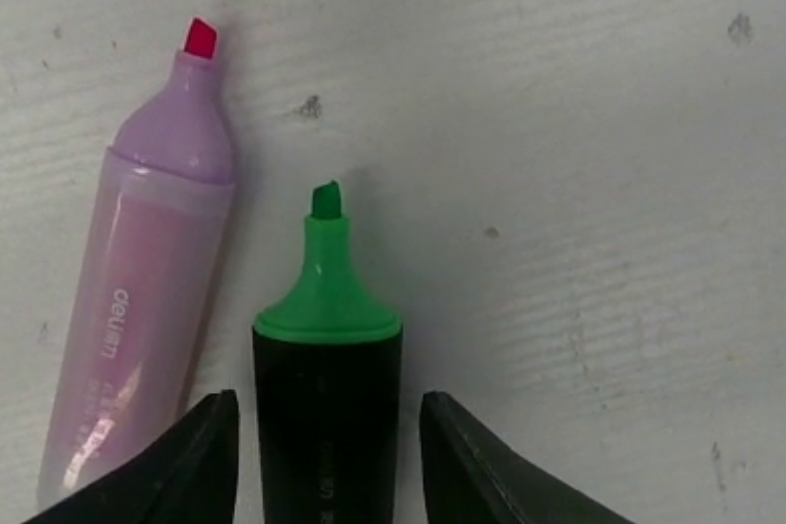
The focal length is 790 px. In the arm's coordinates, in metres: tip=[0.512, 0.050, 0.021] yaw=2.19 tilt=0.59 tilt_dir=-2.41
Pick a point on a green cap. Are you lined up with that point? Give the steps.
Green cap: pixel (329, 310)
Going straight down, the gripper lands at: (327, 372)
Error right in the picture ~ 0.002 m
Error up in the picture ~ 0.015 m
Picture right, in the arm's axes = (cos(yaw), sin(yaw)) = (cos(2.19), sin(2.19)) = (-0.580, 0.814)
Picture up, in the arm's axes = (-sin(yaw), cos(yaw)) = (-0.814, -0.580)
Move = error right * picture right + error up * picture up = 0.002 * (-0.580, 0.814) + 0.015 * (-0.814, -0.580) = (-0.013, -0.007) m
New position = tip + move = (0.512, 0.050) + (-0.013, -0.007) = (0.499, 0.043) m
Distance to move = sqrt((-0.013)**2 + (-0.007)**2) = 0.015 m
Lined up (within 0.02 m)? 0.015 < 0.02, so yes
